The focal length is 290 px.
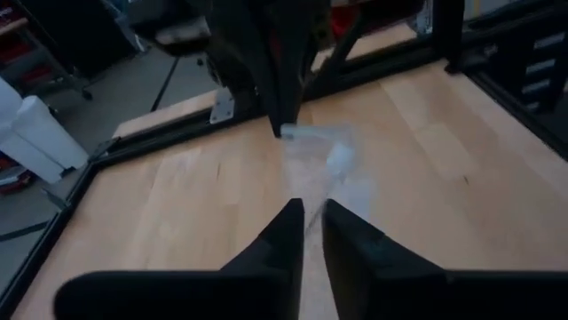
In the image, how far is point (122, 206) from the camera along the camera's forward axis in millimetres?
499

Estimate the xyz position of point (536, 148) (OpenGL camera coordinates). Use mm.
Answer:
(284, 15, -322)

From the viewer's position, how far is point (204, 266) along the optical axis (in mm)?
357

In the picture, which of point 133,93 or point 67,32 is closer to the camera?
point 133,93

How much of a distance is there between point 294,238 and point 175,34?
0.595 feet

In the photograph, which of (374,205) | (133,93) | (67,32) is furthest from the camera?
(67,32)

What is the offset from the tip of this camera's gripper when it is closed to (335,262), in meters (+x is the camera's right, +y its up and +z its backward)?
(0.005, -0.010, 0.026)

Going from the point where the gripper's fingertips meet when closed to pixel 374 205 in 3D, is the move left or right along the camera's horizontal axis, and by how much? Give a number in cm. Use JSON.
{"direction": "right", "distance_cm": 9.5}

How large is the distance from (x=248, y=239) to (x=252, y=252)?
311 millimetres

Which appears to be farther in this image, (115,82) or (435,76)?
(115,82)

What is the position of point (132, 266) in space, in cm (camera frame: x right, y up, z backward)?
(-21.1, -14.3, -39.3)

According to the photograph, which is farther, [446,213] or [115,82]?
[115,82]

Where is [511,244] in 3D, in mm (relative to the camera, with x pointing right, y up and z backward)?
(209, -76, -263)

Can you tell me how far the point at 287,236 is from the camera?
0.07 meters

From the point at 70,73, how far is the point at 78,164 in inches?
73.02

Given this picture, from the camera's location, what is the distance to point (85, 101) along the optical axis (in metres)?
3.43

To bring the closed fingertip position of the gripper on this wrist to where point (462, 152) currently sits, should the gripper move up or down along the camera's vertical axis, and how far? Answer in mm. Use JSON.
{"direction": "up", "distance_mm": 31}

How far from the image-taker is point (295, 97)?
0.563 ft

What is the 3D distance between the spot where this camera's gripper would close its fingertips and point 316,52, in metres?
0.13

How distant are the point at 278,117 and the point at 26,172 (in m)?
3.12

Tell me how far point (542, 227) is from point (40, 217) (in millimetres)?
2678

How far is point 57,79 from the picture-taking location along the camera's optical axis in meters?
3.47

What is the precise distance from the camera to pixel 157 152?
586 millimetres

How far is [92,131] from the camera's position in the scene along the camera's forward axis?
2.73 metres

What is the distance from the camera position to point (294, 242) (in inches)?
2.76

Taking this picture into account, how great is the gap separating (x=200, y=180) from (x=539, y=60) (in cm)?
62.0

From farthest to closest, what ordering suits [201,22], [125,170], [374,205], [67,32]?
1. [67,32]
2. [125,170]
3. [374,205]
4. [201,22]
